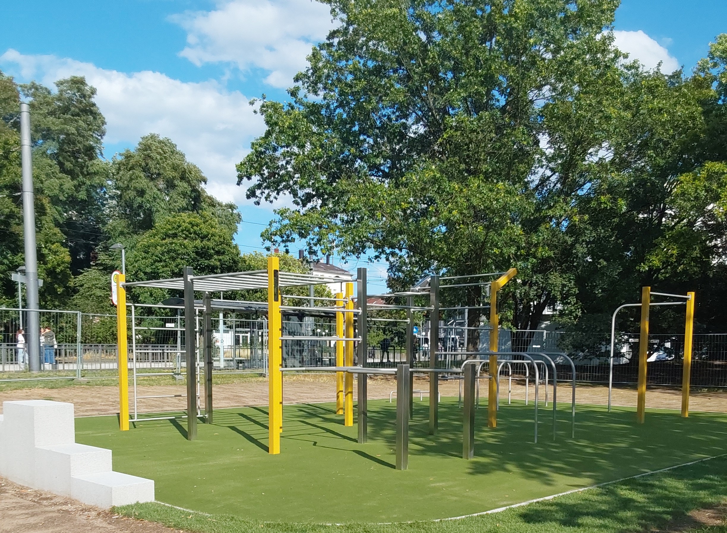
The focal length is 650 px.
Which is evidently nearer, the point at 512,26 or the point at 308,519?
the point at 308,519

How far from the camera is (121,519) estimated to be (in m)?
4.62

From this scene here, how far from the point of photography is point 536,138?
21438 millimetres

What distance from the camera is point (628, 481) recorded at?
5.91 metres

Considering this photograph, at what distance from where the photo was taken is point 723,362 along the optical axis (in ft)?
59.3

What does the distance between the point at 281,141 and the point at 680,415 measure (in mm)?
14153

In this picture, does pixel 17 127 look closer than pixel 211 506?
No

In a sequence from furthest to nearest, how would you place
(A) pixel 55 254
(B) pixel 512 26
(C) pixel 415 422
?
(A) pixel 55 254 → (B) pixel 512 26 → (C) pixel 415 422

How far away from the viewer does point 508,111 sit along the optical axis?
20.8 m

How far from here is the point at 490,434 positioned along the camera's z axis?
893cm

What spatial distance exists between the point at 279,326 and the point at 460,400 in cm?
718

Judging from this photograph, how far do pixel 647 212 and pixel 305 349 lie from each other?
1244cm

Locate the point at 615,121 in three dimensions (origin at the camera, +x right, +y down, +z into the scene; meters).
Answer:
(7.23, -4.17, 18.58)

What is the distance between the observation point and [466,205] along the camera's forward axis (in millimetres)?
17516

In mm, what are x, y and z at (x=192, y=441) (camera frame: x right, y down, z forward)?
(-2134, 2192, 8078)

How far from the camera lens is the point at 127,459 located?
6867 mm

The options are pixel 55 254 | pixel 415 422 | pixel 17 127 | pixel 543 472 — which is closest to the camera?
pixel 543 472

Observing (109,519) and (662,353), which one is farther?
(662,353)

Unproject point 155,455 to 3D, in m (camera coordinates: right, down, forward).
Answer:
(-2.29, 2.09, 7.12)

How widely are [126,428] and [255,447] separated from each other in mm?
2375

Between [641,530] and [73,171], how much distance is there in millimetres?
43047

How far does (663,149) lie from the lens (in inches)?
822

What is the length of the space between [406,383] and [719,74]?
742 inches
